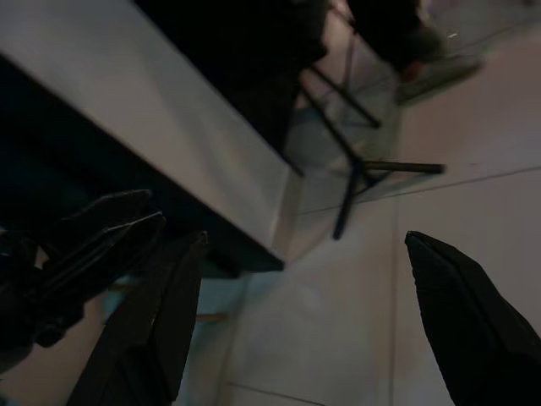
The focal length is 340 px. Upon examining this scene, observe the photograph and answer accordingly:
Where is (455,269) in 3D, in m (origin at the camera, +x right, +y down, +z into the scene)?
(0.045, 0.017, 0.083)

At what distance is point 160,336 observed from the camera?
0.232ft

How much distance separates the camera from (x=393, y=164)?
0.94 m

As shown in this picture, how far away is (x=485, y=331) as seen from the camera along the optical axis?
0.07 m

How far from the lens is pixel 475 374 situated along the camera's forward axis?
0.240 ft

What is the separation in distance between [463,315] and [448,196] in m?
0.89

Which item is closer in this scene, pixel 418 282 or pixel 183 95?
pixel 418 282

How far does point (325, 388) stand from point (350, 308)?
198mm

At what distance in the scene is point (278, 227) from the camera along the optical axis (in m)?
1.11

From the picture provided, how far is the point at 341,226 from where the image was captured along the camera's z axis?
100.5 centimetres

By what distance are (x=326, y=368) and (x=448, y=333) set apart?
2.833 ft

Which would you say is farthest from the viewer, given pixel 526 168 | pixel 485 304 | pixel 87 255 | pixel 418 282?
pixel 526 168

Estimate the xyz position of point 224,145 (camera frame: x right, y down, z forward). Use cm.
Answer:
(-12.9, -15.1, 97.6)

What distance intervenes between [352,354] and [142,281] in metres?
0.86

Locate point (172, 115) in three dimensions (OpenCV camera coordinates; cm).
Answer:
(-24.6, -21.0, 86.5)

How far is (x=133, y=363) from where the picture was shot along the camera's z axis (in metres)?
0.07

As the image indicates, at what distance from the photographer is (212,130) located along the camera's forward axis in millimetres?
948

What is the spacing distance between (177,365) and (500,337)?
0.07 meters

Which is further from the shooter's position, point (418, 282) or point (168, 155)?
point (168, 155)

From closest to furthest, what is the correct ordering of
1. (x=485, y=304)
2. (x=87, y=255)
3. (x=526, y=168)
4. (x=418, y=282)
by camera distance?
(x=485, y=304) → (x=418, y=282) → (x=87, y=255) → (x=526, y=168)

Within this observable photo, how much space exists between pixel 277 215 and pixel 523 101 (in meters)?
0.73

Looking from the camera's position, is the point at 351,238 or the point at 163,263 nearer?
the point at 163,263

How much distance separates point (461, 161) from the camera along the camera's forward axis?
2.926ft
